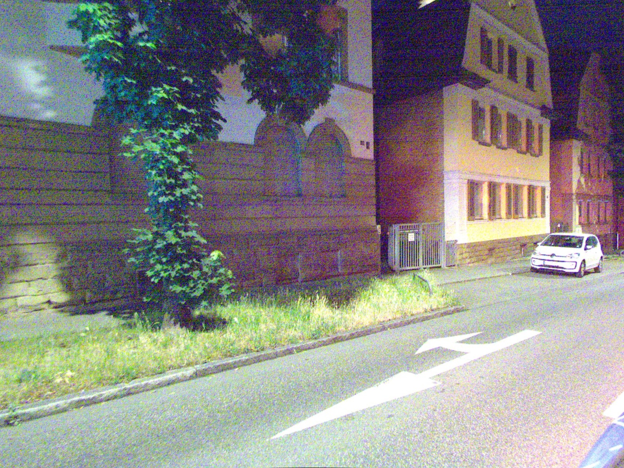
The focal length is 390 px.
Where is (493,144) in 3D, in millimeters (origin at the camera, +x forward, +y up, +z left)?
(16208, 3619, -7659)

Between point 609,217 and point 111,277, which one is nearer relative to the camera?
point 111,277

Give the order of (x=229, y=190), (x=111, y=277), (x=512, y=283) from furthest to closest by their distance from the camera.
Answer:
(x=512, y=283) → (x=229, y=190) → (x=111, y=277)

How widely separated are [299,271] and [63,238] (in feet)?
16.7

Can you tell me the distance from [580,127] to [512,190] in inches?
368

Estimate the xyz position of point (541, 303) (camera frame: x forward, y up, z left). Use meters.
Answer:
(8.17, -1.41, -4.87)

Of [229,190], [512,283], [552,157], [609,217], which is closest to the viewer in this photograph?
[229,190]

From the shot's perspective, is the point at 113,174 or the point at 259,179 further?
the point at 259,179

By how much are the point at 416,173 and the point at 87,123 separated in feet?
40.7

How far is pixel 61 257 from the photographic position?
6.38 m

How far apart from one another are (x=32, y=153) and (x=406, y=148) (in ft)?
43.9

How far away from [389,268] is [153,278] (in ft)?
30.1

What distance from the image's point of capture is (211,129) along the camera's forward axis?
5.02m

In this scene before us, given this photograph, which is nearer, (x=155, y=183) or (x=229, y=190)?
(x=155, y=183)

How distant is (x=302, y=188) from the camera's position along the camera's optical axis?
972 cm

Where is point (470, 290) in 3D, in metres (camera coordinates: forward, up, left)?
(9.56, -1.35, -3.93)

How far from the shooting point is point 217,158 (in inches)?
323

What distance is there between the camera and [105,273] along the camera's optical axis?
6832mm

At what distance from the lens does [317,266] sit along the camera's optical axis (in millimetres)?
9943

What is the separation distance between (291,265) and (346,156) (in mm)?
3330

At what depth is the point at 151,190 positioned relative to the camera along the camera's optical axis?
4557 millimetres

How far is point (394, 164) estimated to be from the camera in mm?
16812

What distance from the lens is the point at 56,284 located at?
6.38m
